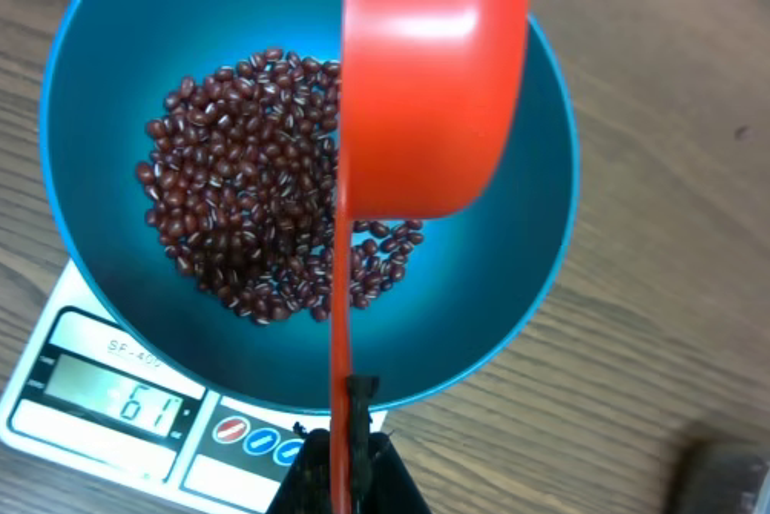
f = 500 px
Want the display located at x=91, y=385 closer to the image centre? Push it from which side, left or right? -> left
Which side of centre, right or left, is the only one the display is absent from? -> right
